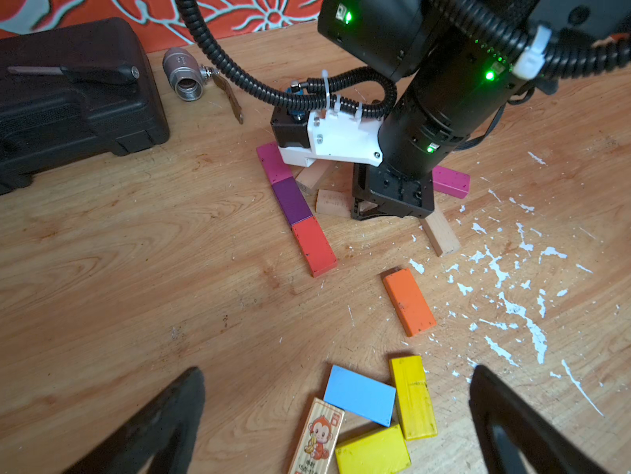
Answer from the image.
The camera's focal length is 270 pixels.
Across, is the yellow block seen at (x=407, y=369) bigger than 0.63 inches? yes
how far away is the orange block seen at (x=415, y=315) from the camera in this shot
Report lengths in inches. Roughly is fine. roughly 11 inches
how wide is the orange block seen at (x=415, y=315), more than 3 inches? no
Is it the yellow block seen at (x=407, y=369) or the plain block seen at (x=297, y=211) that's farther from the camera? the plain block
